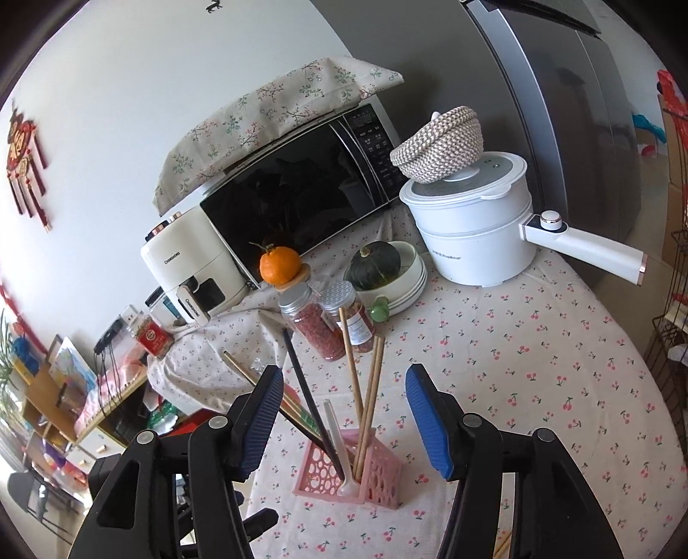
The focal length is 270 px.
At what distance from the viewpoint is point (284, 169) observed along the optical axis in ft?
1.644

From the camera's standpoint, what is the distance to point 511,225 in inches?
12.79

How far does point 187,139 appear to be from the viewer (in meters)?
0.396

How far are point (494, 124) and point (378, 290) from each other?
0.446 meters

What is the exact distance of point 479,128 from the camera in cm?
31.7

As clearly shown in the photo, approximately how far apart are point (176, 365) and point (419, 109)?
39.86 inches

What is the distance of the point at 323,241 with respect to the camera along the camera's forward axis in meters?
0.604

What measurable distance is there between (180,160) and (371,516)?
0.673m

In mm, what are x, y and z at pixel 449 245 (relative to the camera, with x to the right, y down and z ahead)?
(163, -90, 389)

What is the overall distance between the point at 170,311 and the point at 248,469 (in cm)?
83.3

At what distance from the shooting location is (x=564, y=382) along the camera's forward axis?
0.763 feet

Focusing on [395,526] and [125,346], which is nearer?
[395,526]

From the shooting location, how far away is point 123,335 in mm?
830

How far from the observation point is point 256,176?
1.608 feet

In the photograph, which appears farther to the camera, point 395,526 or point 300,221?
point 300,221

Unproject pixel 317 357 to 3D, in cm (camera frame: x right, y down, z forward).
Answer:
(-5.4, 10.6, 50.0)
